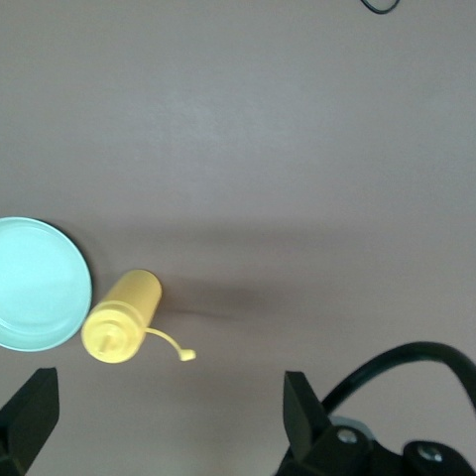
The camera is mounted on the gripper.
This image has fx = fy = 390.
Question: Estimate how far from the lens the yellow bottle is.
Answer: Close to 15.5 in.

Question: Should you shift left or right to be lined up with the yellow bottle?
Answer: left

